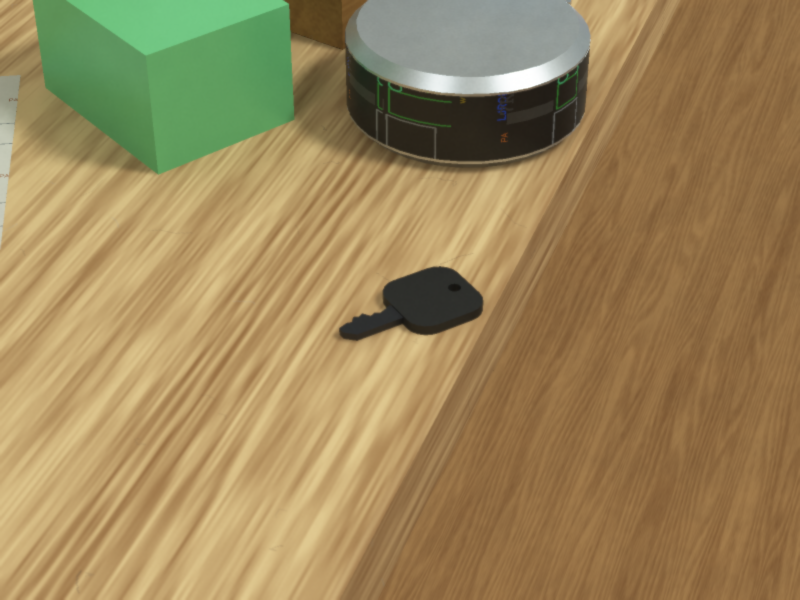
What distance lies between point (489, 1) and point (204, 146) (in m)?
0.113

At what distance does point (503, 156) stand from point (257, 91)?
88 millimetres

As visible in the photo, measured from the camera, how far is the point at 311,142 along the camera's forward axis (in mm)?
583

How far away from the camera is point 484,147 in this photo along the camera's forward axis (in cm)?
56.0

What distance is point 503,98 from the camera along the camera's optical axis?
55.0 cm

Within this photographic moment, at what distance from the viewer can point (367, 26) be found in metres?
0.577

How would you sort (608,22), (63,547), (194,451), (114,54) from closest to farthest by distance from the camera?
(63,547), (194,451), (114,54), (608,22)

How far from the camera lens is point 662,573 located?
1.641 m

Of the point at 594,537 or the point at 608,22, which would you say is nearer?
the point at 608,22

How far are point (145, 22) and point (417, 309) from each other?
14.3 cm

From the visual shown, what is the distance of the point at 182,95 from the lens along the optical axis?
0.557 meters

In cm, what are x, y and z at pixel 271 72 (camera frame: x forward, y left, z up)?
(57.8, 4.4, 7.8)

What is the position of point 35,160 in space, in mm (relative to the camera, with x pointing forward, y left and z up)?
(574, 125, 48)

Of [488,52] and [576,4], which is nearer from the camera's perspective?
[488,52]

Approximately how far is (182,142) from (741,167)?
1752mm

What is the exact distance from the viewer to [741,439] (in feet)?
5.900

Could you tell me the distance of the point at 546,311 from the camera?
6.498 ft
